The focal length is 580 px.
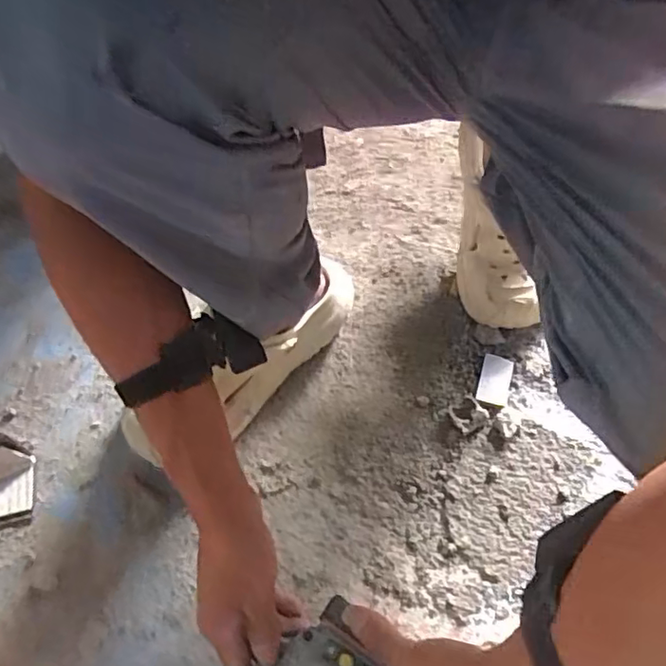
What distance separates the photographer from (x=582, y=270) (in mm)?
303

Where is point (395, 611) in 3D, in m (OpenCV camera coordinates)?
(0.057, 0.254, 0.532)

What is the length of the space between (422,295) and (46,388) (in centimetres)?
45.9

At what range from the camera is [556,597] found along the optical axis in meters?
0.27

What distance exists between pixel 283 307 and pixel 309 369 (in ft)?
0.63

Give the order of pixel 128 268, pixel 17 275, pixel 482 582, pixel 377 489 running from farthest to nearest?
pixel 17 275 > pixel 377 489 > pixel 482 582 > pixel 128 268

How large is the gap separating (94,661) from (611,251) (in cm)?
54.0

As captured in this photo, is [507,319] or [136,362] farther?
[507,319]

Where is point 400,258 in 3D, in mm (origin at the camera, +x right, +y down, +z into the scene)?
(88, -96, 756)

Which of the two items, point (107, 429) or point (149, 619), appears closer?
point (149, 619)

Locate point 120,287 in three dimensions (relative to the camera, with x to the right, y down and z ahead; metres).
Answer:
(-0.144, -0.031, 0.397)

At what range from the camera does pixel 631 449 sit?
261 mm

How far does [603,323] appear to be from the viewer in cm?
28.8

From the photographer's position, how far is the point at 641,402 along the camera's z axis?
0.852 ft

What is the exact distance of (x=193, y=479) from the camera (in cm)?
42.7

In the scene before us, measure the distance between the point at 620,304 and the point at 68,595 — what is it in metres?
0.55

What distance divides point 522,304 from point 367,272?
200mm

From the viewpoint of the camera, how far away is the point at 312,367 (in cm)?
67.5

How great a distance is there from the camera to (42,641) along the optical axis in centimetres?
53.5

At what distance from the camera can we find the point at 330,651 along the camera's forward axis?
1.405 feet

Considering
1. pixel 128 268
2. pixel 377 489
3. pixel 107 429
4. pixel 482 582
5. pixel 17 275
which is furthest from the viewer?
pixel 17 275

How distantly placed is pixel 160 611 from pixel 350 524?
19.5cm

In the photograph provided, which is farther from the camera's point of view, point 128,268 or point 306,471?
point 306,471
